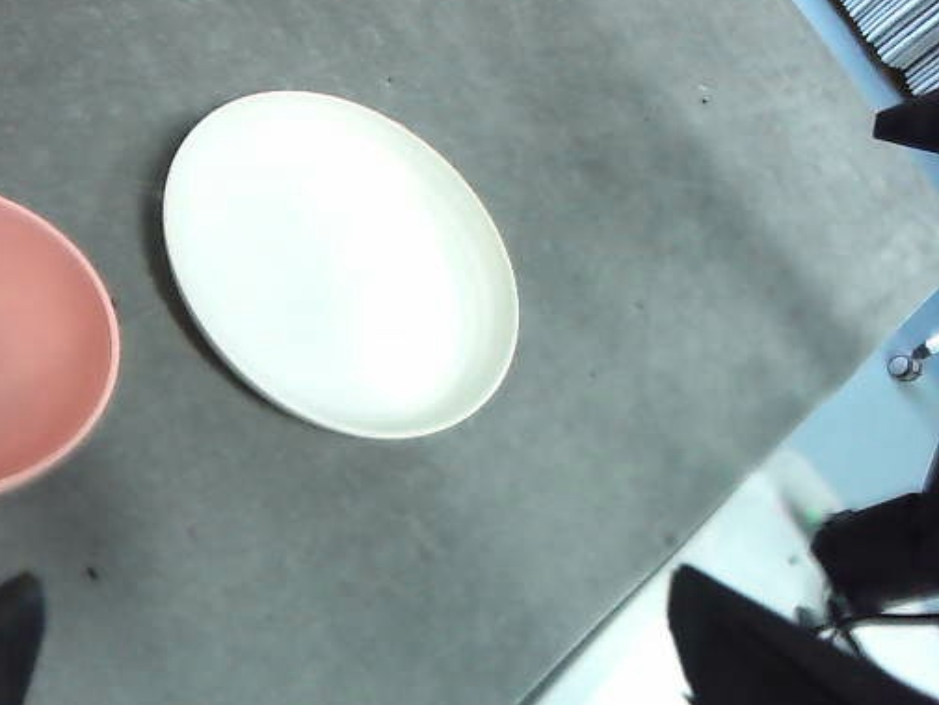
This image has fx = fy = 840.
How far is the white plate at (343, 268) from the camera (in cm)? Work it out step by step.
Actual size ≈ 20.2 cm
Edges: (199, 124), (479, 404)
Size in the image = sqrt((479 - 199)^2 + (404 - 124)^2) = 396 px
Depth = focal length * actual size / size in the image = 840 * 20.2 / 396 = 42.8 cm
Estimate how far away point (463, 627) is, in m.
0.400
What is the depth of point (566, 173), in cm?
58.6
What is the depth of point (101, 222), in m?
0.400
